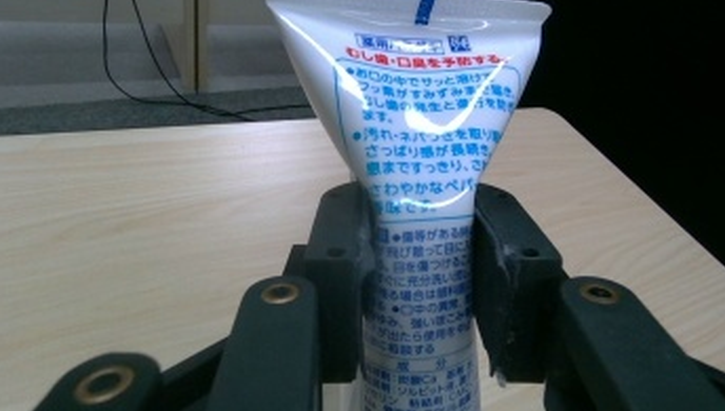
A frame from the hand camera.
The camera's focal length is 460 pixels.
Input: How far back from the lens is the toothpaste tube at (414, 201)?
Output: It's about 8.8 cm away.
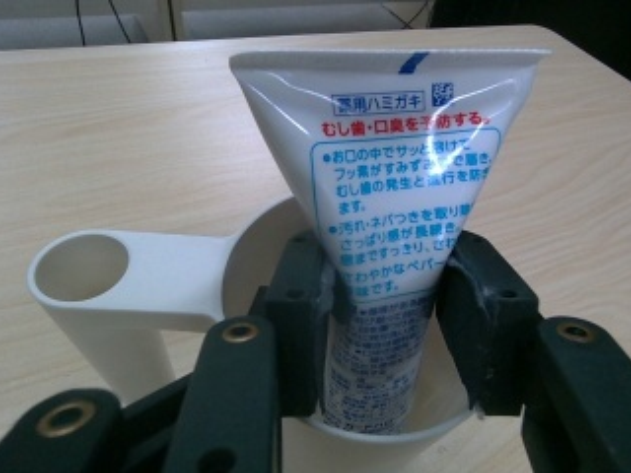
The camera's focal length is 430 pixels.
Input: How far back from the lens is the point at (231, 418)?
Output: It's about 5.4 cm away.
